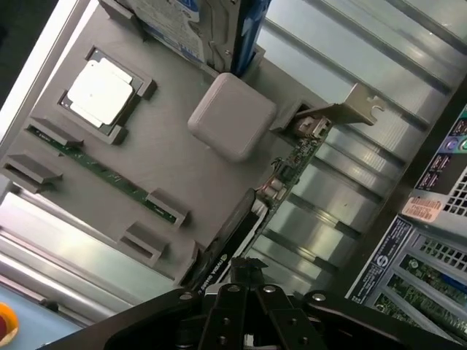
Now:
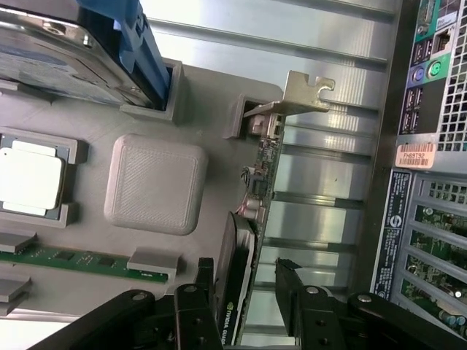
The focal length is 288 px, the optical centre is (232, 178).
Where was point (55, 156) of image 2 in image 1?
[129, 84]
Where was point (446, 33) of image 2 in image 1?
out of view
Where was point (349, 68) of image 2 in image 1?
[395, 117]
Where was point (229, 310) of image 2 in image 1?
[221, 260]
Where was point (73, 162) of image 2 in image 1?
[141, 94]
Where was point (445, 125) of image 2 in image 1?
[457, 191]
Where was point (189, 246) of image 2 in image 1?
[200, 207]
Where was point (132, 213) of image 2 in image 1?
[209, 128]
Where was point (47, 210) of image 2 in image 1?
[103, 124]
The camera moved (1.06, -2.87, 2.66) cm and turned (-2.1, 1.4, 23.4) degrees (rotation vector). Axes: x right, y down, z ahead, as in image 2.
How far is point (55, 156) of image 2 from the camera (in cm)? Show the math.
In image 1: (129, 84)
Lens distortion: small
Corrected for the turn = (129, 84) rotated by (2.1, -1.4, -23.4) degrees = (88, 123)
Disparity in x = 88 − 55 = 33 px
Pixels from centre = 88 − 232 = -144 px
Depth = (focal length × move right − pixels from centre × move ahead) ÷ disparity = (288 × 1.06 − (-144) × 2.66) ÷ 33 = (305.28 − (-383.04)) ÷ 33 = 688.32 ÷ 33 = 20.9 cm
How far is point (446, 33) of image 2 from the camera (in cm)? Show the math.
In image 1: out of view, so can't triangulate
Depth ≈ 19.4 cm
